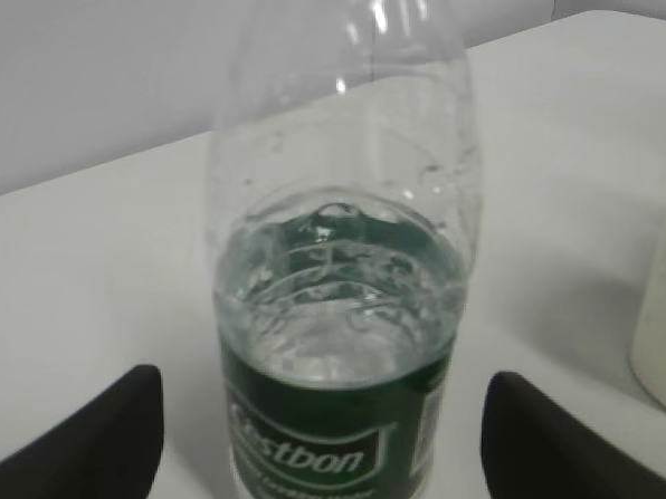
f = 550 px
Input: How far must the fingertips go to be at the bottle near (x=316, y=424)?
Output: 10 millimetres
